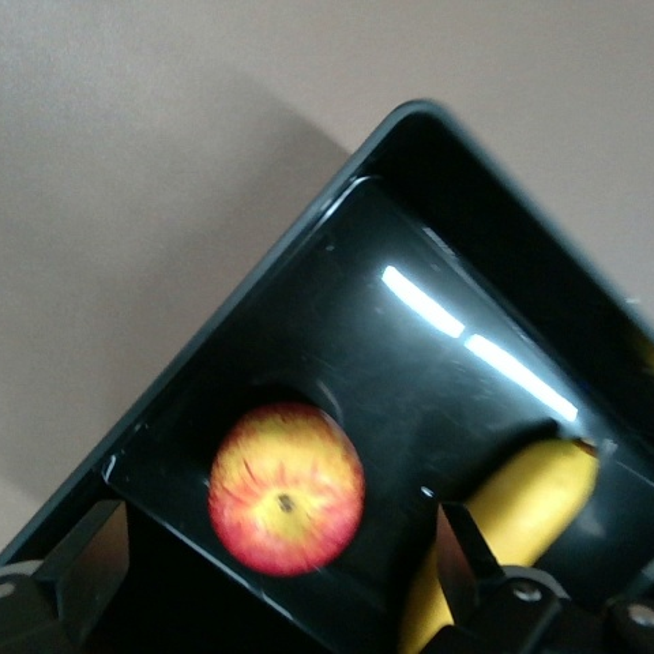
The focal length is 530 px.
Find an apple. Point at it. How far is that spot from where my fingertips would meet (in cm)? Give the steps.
Where the fingertips would meet: pixel (281, 532), depth: about 16.4 cm
Apple: pixel (288, 480), depth: about 22.5 cm
Forward = object depth - fingertip depth = 22.5 - 16.4 = 6.1 cm
Right of the fingertips: about -0.1 cm
Down from the fingertips: about 0.0 cm
Distance = sqrt(forward^2 + right^2 + down^2) = sqrt(6.1^2 + (-0.1)^2 + 0.0^2) = 6.1 cm
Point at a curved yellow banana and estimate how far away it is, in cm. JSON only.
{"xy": [538, 491], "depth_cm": 26.7}
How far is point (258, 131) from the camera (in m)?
0.260
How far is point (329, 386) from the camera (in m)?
0.285
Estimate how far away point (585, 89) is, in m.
0.267
